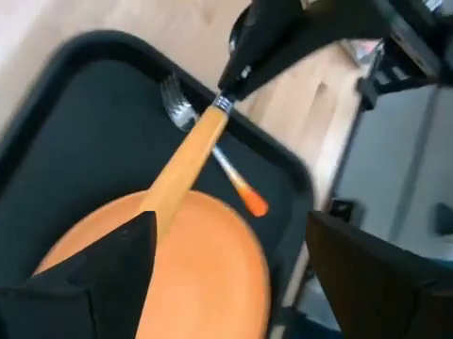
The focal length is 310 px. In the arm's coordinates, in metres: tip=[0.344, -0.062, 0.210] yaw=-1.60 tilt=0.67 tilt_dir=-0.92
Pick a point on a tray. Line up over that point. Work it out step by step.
Tray: pixel (85, 149)
Spot straight below the gripper: (97, 202)
Error right in the picture ≈ -0.012 m
Error up in the picture ≈ 0.050 m
Picture right, in the arm's axes = (cos(yaw), sin(yaw)) = (cos(-1.60), sin(-1.60)) = (-0.029, -1.000)
Picture up, in the arm's axes = (-sin(yaw), cos(yaw)) = (1.000, -0.029)
Move = error right * picture right + error up * picture up = -0.012 * (-0.029, -1.000) + 0.050 * (1.000, -0.029) = (0.050, 0.011) m
New position = tip + move = (0.344, -0.062) + (0.050, 0.011) = (0.394, -0.051) m
Length of the move = sqrt(0.050^2 + 0.011^2) = 0.051 m
Already lined up (within 0.02 m)? 0.051 >= 0.02, so no
